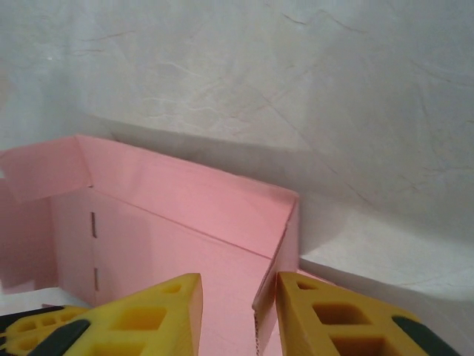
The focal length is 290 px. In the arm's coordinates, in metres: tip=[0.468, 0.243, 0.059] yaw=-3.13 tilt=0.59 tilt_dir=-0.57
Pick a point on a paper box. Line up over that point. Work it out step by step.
Paper box: pixel (106, 219)
Where the gripper would land: (284, 246)
Offset right in the image ≈ -0.129 m
Offset up in the image ≈ -0.006 m (as if seen from straight overhead; perspective puts the point's pixel above the landing spot)
Image right, in the arm's axes = (cos(yaw), sin(yaw)) = (cos(-3.13), sin(-3.13)) = (-1.000, -0.012)
Image up, in the arm's axes = (-sin(yaw), cos(yaw)) = (0.012, -1.000)
Move = offset right * image right + offset up * image up = -0.129 * (-1.000, -0.012) + (-0.006) * (0.012, -1.000) = (0.129, 0.008) m
Target = tip + move = (0.468, 0.243) + (0.129, 0.008) = (0.597, 0.251) m
Distance to move = sqrt(0.129^2 + 0.008^2) = 0.129 m
Lined up already (within 0.02 m)? 0.129 >= 0.02, so no
